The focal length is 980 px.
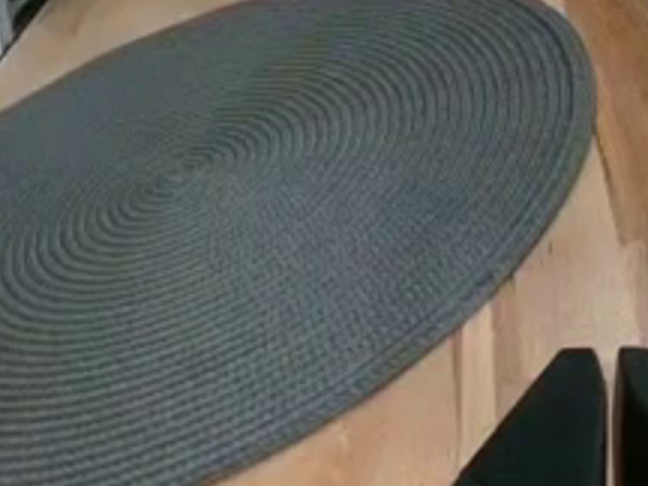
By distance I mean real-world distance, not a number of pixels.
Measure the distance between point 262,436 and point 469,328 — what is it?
0.069 metres

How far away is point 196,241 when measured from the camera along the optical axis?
398mm

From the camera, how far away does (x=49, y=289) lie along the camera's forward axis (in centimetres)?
41.1

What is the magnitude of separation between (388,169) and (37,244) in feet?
0.523

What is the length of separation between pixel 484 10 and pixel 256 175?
0.143 meters

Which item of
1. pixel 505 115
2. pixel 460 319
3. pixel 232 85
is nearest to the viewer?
pixel 460 319

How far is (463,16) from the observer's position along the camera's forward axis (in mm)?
476

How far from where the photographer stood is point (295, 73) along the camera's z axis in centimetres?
49.2

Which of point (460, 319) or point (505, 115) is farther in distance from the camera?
point (505, 115)

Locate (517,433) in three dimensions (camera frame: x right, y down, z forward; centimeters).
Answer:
(1.6, 1.6, 8.1)

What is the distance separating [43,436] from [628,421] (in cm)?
28.3

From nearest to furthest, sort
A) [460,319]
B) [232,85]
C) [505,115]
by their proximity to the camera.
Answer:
[460,319]
[505,115]
[232,85]

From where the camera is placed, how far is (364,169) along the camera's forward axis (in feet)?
1.297

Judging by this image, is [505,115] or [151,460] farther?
[505,115]

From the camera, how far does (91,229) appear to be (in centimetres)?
44.1

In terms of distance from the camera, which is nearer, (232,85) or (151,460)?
(151,460)

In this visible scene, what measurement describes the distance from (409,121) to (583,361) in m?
0.321

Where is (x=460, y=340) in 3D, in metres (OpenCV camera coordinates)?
(0.042, 0.030, 0.296)

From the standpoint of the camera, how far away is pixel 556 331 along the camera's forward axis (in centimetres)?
28.2

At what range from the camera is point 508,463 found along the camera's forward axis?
0.074m

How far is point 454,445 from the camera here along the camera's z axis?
264 millimetres

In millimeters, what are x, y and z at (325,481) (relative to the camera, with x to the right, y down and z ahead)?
(1, 65, 273)
